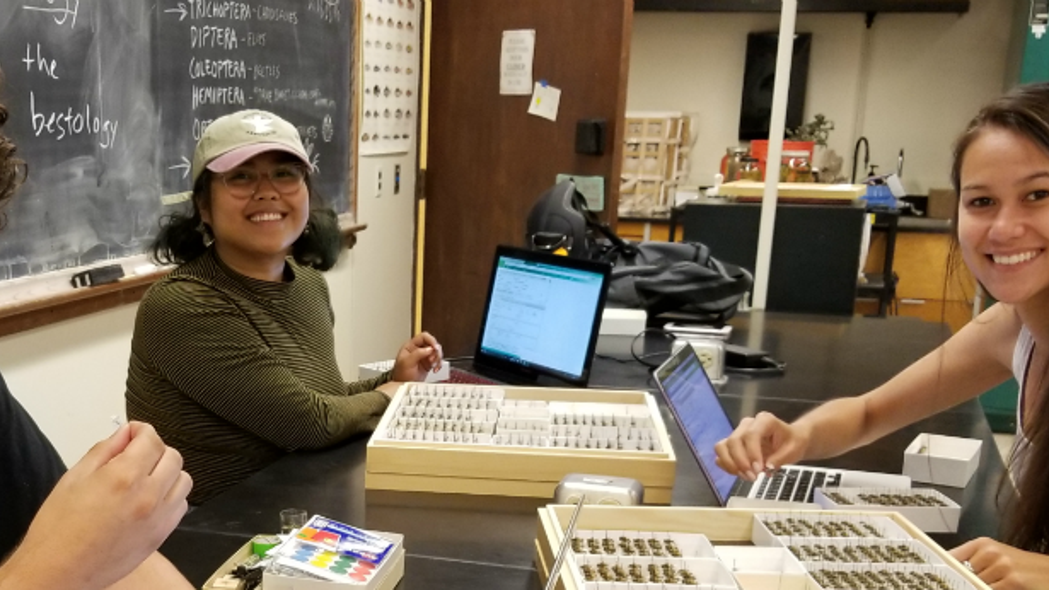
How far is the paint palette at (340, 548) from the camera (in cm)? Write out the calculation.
Endpoints: (275, 545), (389, 565)
True span ≈ 12.9 cm
Span in pixels = sqrt((389 - 275)^2 + (565 - 545)^2) = 116 px
Focal length ≈ 1080 px
Distance = focal length * true span / span in pixels = 1080 * 12.9 / 116 = 120.1 cm
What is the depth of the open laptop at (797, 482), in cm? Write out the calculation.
Endpoints: (678, 349), (905, 487)
True span ≈ 40.0 cm
Span in pixels = sqrt((905 - 678)^2 + (487 - 349)^2) = 266 px
Distance = focal length * true span / span in pixels = 1080 * 40.0 / 266 = 162.4 cm
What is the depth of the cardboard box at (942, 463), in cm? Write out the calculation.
Endpoints: (903, 455), (978, 464)
True span ≈ 11.9 cm
Span in pixels = sqrt((978 - 903)^2 + (464 - 455)^2) = 76 px
Distance = focal length * true span / span in pixels = 1080 * 11.9 / 76 = 169.1 cm
